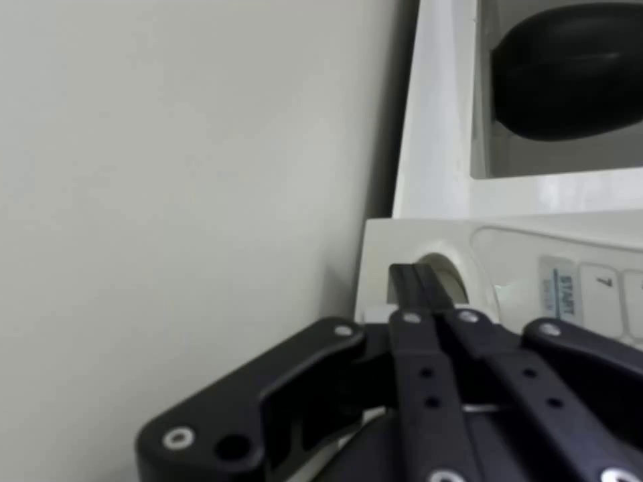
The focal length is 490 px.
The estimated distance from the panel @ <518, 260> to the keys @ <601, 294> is 1.1 inches.
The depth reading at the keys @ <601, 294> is 6.5 inches.
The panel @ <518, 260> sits 7.0 inches from the camera.
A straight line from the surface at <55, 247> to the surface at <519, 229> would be 6.1 inches long.
